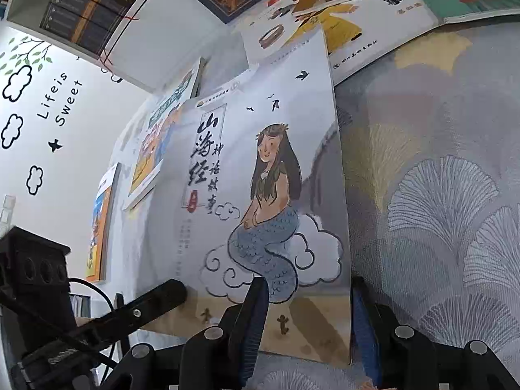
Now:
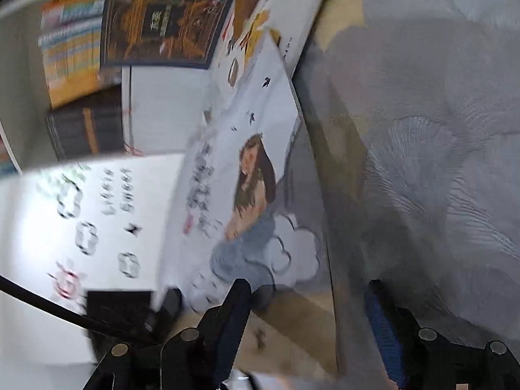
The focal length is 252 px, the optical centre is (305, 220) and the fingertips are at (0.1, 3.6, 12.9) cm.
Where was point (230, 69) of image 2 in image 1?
[268, 32]
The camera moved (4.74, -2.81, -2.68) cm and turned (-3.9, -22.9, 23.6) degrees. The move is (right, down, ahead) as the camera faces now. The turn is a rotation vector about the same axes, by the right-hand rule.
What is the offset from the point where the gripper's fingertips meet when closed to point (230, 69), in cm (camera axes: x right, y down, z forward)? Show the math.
In image 1: (268, 32)
Lens distortion: too large to triangulate
Depth by eye ≈ 22.4 cm
Right of the camera ≈ -8.0 cm
Down from the camera ≈ -16.1 cm
Offset = (right, down, depth) - fingertips = (-8.0, -16.1, 22.4) - (0.1, 3.6, 12.9) = (-8.1, -19.7, 9.5) cm
If I closed now, would that point be between the fingertips? no
